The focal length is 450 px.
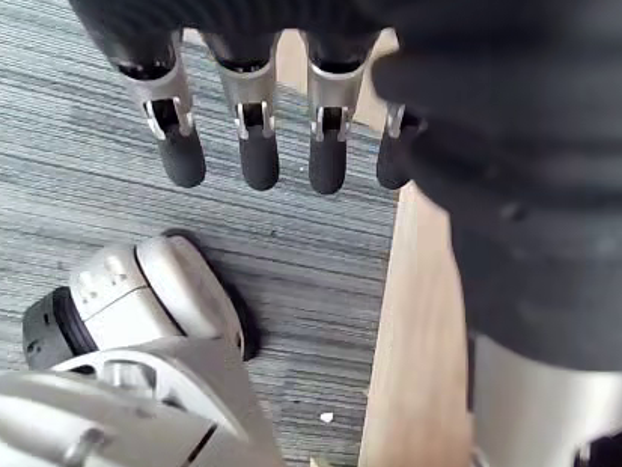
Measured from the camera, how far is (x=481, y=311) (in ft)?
0.199

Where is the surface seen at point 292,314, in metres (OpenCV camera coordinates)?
(-0.024, 0.109, 0.611)

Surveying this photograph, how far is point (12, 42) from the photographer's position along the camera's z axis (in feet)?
1.861

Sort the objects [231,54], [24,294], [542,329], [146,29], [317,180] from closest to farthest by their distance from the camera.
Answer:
[542,329], [146,29], [231,54], [317,180], [24,294]

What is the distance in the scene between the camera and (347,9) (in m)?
0.066

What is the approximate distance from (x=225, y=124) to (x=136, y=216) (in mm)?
167

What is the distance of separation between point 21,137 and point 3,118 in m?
0.030

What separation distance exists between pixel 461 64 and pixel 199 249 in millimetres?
565

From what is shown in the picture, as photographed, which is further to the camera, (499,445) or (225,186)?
(225,186)

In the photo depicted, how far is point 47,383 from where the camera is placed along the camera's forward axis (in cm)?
12.7

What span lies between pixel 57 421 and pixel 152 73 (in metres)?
0.094

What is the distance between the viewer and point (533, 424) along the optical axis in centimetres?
6.1

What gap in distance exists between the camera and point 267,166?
0.203 m

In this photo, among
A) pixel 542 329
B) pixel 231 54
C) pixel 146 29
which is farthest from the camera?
pixel 231 54

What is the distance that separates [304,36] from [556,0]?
0.355 ft

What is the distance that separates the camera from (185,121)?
0.161 meters

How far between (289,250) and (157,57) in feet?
1.650

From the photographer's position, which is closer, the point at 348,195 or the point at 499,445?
the point at 499,445

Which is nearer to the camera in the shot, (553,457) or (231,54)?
(553,457)

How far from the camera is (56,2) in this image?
58.5 centimetres

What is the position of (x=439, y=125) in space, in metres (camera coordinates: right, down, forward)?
(0.016, -0.013, 0.059)

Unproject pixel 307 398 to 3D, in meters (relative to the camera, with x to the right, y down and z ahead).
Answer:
(-0.003, 0.223, 0.604)

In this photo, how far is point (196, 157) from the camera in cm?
18.1
